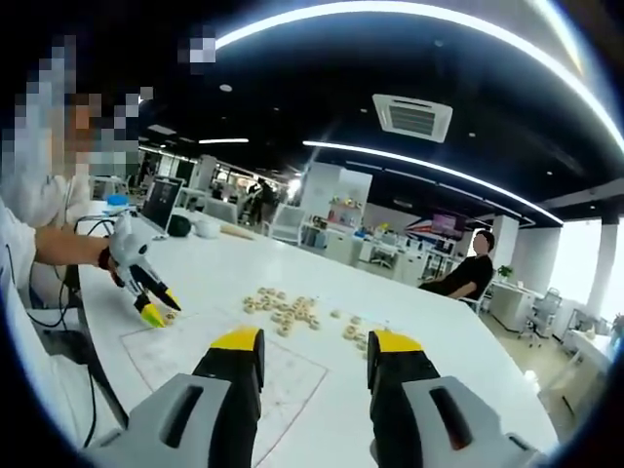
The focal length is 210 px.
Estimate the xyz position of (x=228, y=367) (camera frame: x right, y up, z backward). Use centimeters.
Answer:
(-3.4, -5.1, -6.3)

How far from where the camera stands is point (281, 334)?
392 mm

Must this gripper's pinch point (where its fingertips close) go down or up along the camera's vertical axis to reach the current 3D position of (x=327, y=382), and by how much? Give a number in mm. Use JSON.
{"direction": "down", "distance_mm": 188}

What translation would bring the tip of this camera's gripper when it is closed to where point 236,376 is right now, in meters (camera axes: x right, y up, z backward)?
(-0.040, 0.004, 0.069)

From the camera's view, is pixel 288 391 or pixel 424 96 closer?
pixel 288 391

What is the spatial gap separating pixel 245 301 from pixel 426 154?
12.823 ft

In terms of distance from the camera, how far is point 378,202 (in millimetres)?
5408

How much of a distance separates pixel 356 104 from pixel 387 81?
0.773 m

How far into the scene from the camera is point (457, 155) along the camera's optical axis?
8.869 feet

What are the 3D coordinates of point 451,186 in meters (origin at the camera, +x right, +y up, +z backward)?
(3.685, 1.342, -4.582)

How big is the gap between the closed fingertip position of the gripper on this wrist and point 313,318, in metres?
0.377

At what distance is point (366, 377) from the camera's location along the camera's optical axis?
30.5cm

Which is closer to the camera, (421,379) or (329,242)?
(421,379)

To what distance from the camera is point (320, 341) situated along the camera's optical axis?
40.2 centimetres

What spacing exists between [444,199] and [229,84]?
5.883 meters

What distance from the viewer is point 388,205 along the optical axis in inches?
211.62

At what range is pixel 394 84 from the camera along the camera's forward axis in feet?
5.404

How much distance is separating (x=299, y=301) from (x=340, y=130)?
3549mm

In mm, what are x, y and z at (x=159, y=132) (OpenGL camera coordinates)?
(-4656, 3102, -4203)

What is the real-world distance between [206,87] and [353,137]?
9.339 feet

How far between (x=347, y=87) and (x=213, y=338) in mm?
2681

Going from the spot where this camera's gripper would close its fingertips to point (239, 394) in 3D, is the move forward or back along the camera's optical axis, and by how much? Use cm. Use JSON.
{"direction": "back", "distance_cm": 7.6}

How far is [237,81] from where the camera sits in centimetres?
218.9

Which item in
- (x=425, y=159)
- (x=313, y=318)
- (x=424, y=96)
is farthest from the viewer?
(x=425, y=159)

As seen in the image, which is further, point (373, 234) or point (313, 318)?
point (373, 234)

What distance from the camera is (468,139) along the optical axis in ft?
6.816

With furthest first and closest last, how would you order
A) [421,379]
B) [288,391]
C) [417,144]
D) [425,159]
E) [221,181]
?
[221,181], [425,159], [417,144], [288,391], [421,379]
